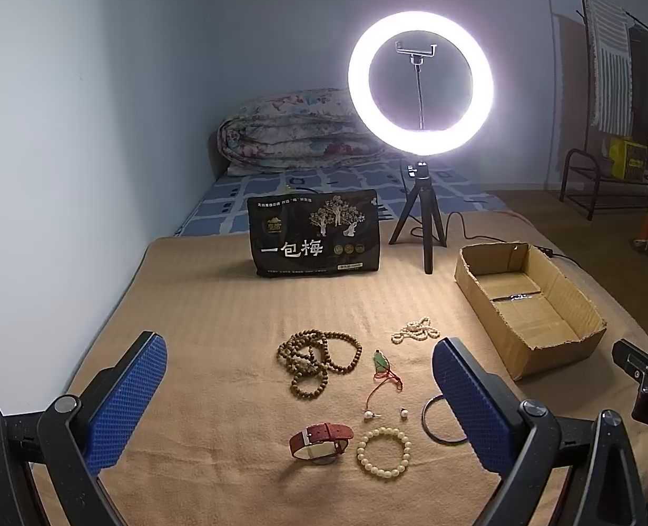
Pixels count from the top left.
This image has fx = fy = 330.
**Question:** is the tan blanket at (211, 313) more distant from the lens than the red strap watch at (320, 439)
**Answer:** yes

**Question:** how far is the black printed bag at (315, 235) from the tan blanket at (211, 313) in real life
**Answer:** approx. 9.1 inches

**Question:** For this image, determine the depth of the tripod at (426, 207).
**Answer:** approx. 23.4 inches

